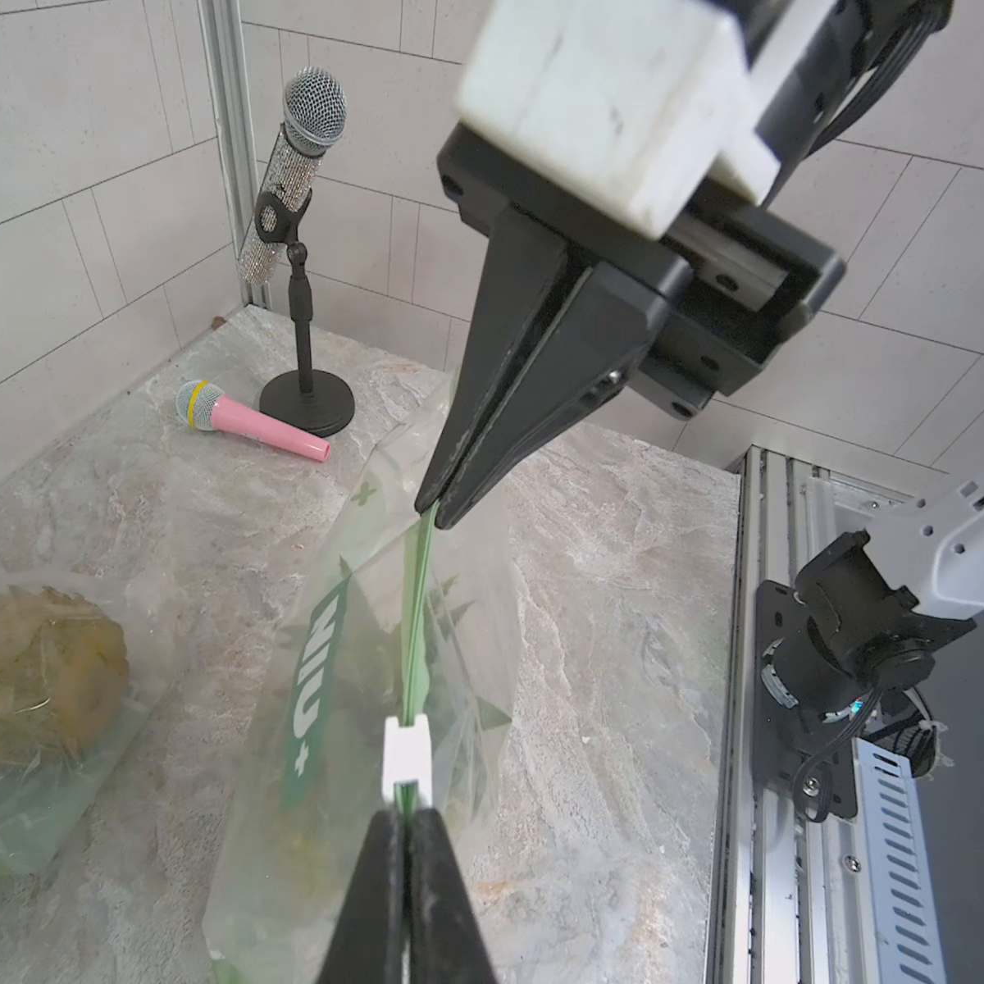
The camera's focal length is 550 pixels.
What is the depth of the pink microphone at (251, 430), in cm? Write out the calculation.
Actual span: about 15.2 cm
Edges: (177, 393), (306, 457)
Apparent span = sqrt((306 - 177)^2 + (457 - 393)^2) = 144 px
Depth = focal length * actual span / apparent span = 550 * 15.2 / 144 = 58.1 cm
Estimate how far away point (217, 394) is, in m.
0.602
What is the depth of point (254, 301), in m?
0.824
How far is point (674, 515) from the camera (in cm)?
60.5
